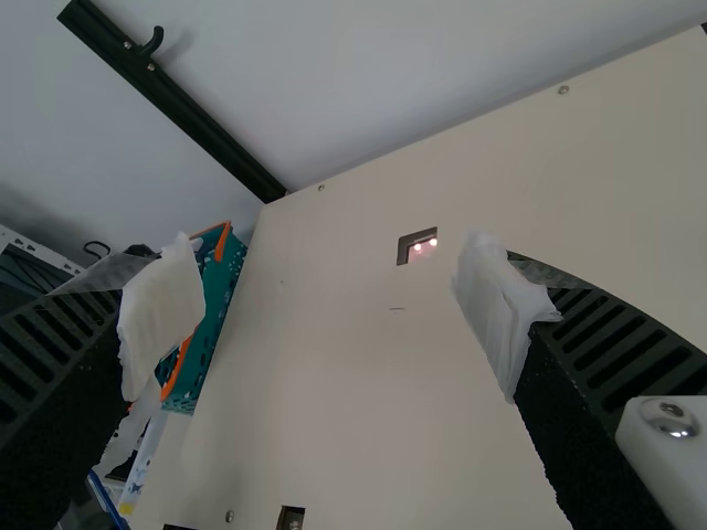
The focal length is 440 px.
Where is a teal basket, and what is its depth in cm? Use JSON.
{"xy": [180, 372], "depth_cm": 71.3}
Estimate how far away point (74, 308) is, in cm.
8.5
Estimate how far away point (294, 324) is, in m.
0.67
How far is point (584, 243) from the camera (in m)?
0.47
